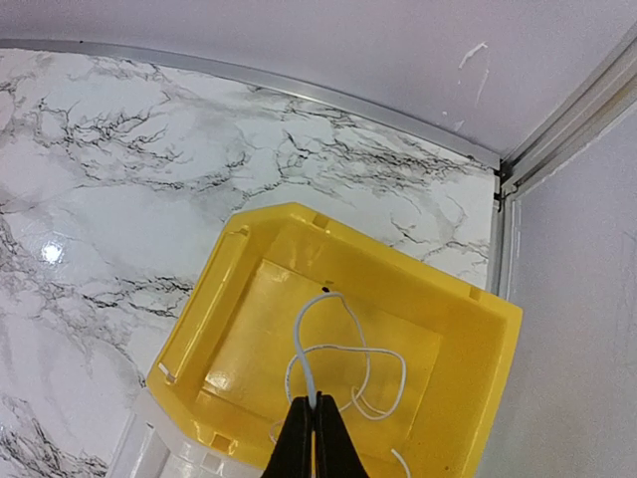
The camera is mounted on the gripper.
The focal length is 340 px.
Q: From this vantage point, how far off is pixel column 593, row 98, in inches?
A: roughly 7.8 inches
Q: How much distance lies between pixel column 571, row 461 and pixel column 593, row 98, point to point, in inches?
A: roughly 10.7 inches
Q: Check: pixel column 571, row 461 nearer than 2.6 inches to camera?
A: no
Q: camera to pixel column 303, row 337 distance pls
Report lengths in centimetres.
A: roughly 21.9 centimetres
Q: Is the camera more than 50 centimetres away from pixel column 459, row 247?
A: no
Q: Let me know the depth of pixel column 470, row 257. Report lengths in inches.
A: roughly 10.1 inches
